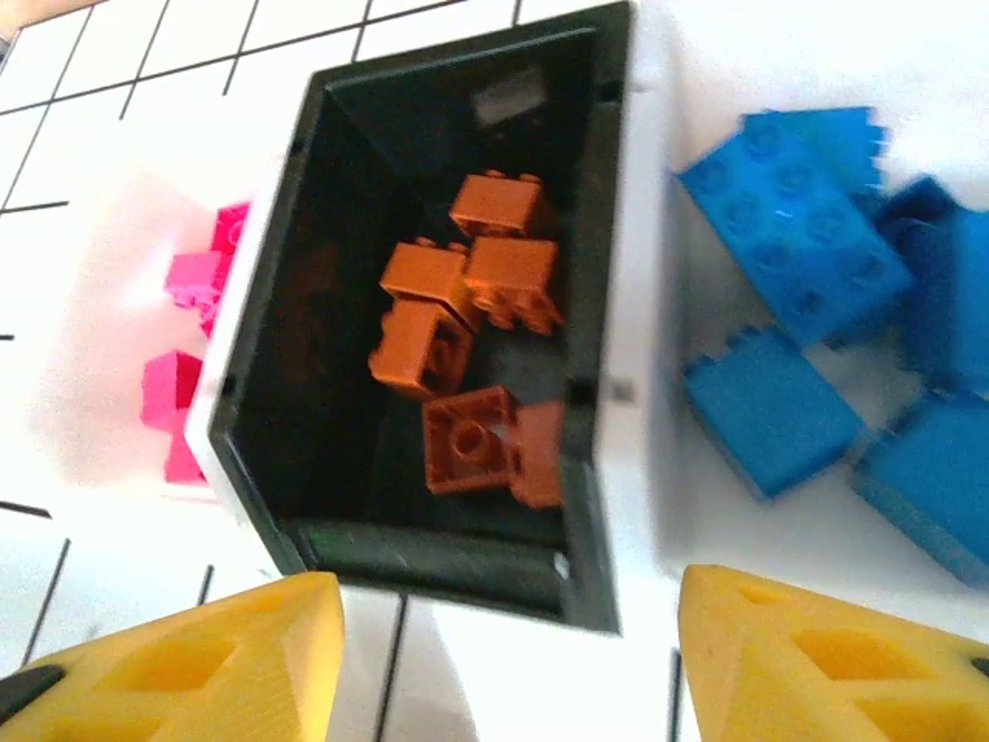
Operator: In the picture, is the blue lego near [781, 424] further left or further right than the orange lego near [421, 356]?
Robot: Right
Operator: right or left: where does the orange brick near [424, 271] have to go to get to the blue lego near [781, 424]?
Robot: Right
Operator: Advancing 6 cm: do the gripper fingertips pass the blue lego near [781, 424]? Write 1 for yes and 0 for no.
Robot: 0
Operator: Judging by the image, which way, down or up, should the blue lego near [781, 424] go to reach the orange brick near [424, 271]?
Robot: Up
